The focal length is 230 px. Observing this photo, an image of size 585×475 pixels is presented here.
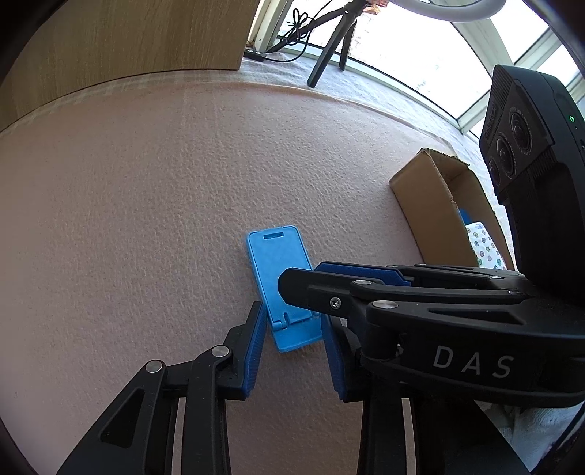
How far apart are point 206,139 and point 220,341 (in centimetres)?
16.3

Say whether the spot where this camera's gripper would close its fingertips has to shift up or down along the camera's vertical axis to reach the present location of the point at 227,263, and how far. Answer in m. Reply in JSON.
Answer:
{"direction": "up", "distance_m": 0.026}

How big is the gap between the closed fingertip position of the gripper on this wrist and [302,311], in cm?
0.6

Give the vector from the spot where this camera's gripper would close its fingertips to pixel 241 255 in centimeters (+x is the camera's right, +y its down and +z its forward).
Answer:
(-3.5, -3.0, 1.5)

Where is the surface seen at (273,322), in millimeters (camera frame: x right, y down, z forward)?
(-12, 42, 123)

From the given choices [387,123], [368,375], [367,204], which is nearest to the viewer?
[368,375]

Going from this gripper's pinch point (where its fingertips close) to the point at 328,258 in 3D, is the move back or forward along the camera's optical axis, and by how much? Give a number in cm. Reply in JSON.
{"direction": "forward", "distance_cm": 3.9}

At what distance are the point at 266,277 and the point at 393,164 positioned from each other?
238mm

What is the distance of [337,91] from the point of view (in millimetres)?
306

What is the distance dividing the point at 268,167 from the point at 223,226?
68mm

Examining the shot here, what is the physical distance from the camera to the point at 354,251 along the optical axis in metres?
0.182

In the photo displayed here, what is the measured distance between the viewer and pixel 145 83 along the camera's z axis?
172mm

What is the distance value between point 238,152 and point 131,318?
0.152 meters

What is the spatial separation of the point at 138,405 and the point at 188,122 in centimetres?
21.5

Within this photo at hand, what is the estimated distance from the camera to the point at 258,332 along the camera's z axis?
9.3 centimetres

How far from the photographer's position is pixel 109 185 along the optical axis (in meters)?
0.124

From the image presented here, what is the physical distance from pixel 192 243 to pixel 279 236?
58mm

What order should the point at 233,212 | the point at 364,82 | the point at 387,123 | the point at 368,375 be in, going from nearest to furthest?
the point at 368,375, the point at 233,212, the point at 387,123, the point at 364,82

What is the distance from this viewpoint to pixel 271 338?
13.3 centimetres

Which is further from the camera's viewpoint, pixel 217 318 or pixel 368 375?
pixel 217 318

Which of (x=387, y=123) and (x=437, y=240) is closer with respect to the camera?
(x=437, y=240)

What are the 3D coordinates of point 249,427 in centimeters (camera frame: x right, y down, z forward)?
(-2.8, 11.0, 10.4)

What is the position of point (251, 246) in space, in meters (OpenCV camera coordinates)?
(-0.027, -0.002, 0.139)

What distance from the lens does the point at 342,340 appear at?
84 mm

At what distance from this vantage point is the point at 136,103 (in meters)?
0.157

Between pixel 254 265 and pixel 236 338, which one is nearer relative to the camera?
pixel 236 338

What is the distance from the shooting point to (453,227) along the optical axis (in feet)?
0.559
